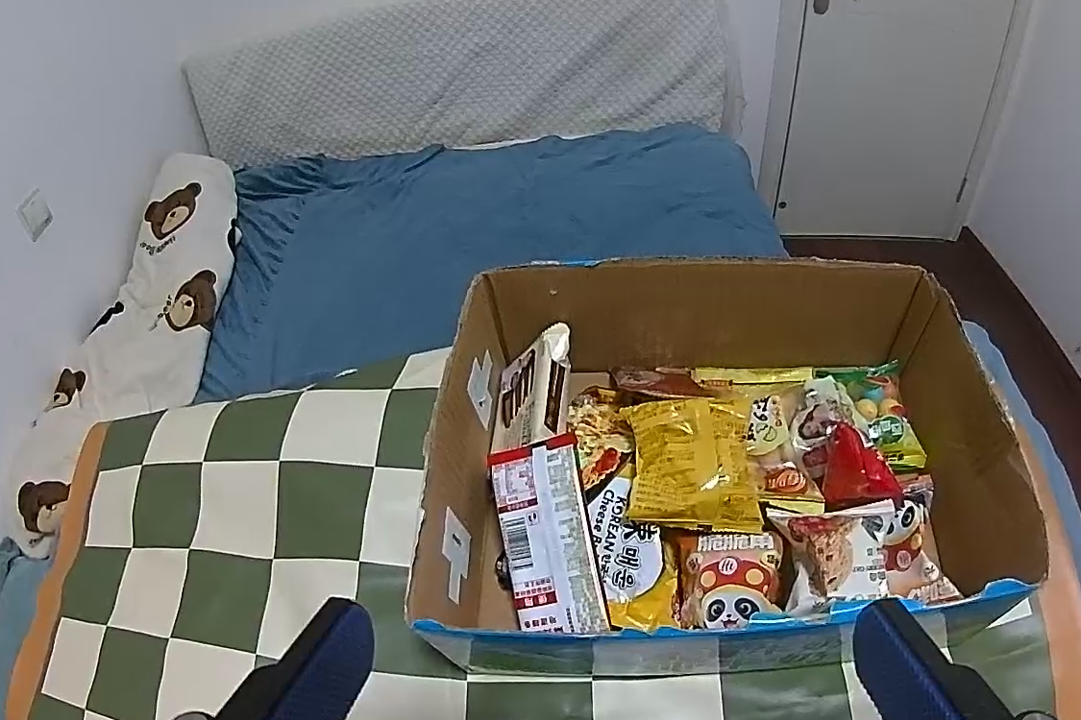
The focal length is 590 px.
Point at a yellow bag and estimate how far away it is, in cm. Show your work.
Location: (689, 461)
Edges: (634, 471), (750, 463)
Size in pixels = √((750 - 634)² + (471 - 463)²) = 116 px
True size ≈ 6.6 cm
Distance = focal length · true size / size in pixels = 590 · 6.6 / 116 = 33.6 cm
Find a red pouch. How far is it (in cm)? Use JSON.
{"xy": [857, 466], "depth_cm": 32.3}
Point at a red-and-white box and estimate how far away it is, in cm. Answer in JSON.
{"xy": [545, 538], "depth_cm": 31.1}
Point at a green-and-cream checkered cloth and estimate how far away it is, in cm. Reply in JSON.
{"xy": [223, 509], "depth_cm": 33.7}
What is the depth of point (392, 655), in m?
0.300
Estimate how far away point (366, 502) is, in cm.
34.4
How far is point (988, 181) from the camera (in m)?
1.471
